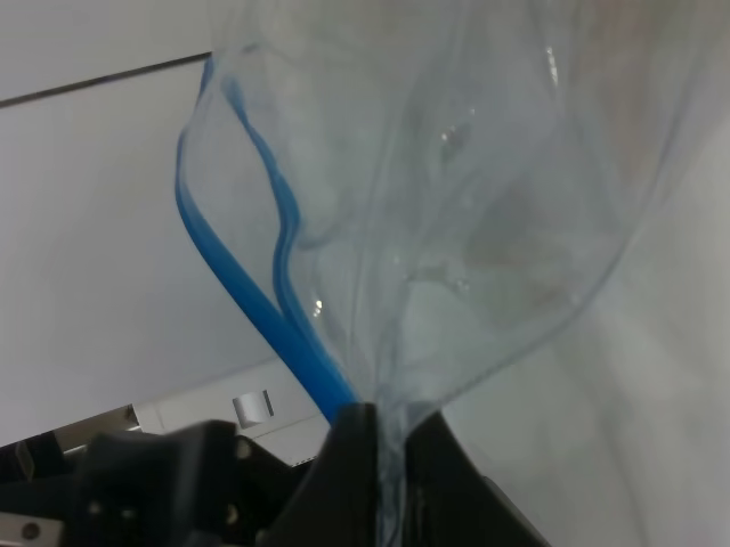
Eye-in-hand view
How much distance separates the camera from the surface at 155,504?
A: 11 centimeters
B: 23 centimeters
A

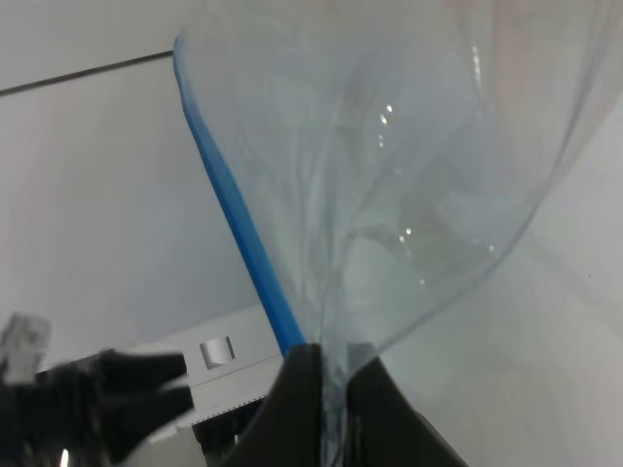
How much distance separates the camera from the surface at 93,444?
A: 35 centimeters
B: 18 centimeters
C: 9 centimeters
D: 70 centimeters
C

